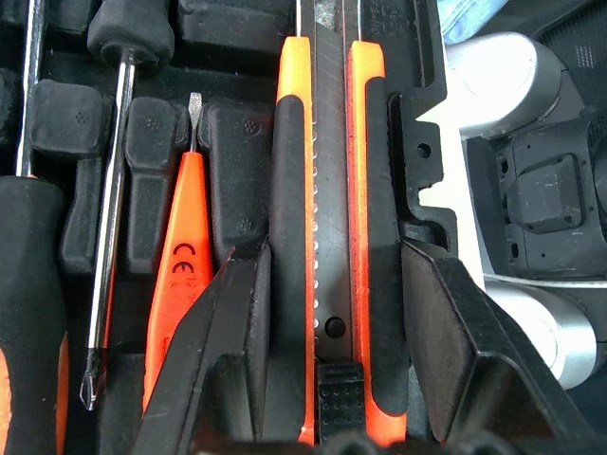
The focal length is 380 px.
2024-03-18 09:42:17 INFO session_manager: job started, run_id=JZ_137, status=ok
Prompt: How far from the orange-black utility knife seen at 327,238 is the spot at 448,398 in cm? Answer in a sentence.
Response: The 3D distance between the spot at 448,398 and the orange-black utility knife seen at 327,238 comes to 5.2 cm.

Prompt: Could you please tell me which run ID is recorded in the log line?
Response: JZ_137

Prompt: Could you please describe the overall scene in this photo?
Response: A black gripper reaches into a black molded tool case that holds several hand tools in orange, black and metal. To the right of the case are silver-grey cylindrical parts and some dark mechanical-looking pieces.

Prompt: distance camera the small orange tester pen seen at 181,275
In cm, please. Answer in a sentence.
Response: The distance between the lens and the small orange tester pen seen at 181,275 is 9.6 cm.

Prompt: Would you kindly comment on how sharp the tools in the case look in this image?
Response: The tools look reasonably sharp and are clearly visible.

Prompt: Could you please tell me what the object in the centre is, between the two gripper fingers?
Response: An orange and black utility knife

